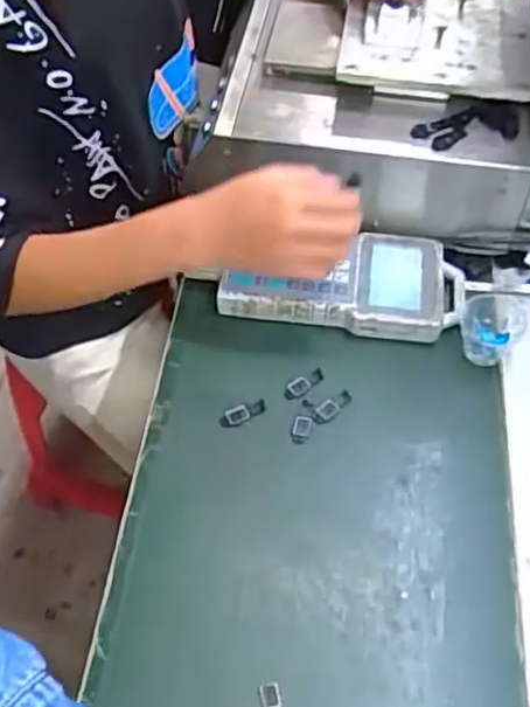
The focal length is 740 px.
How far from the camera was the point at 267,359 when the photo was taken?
2.179 ft

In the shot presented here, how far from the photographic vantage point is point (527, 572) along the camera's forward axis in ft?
1.814

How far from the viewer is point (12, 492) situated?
1.384m

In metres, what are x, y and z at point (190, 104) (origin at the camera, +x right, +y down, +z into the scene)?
(-0.085, -0.288, 0.869)

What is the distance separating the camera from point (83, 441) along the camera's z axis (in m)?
1.218

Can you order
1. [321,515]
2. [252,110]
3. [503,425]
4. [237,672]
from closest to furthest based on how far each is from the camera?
1. [237,672]
2. [321,515]
3. [503,425]
4. [252,110]

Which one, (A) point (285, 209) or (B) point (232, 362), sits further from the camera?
(B) point (232, 362)

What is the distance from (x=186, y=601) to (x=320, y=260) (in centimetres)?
27.9

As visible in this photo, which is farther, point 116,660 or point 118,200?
point 118,200

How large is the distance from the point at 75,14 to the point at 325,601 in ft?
1.737

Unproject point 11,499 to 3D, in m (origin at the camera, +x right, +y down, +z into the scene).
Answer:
(-0.465, 0.268, 1.378)

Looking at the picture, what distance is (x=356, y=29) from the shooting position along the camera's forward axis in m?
0.710

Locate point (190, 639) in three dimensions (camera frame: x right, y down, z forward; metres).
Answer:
(-0.052, 0.201, 0.521)

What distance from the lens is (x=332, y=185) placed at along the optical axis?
0.601 meters

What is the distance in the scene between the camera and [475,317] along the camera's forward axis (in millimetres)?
669

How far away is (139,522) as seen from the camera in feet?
1.867

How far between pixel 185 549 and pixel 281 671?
0.114 metres

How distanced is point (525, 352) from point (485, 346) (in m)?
0.035

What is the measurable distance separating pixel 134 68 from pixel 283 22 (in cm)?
15.1

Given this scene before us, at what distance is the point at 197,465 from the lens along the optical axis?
0.598 metres

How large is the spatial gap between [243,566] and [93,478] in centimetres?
70.8

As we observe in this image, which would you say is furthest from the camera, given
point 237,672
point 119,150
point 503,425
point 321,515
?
point 119,150
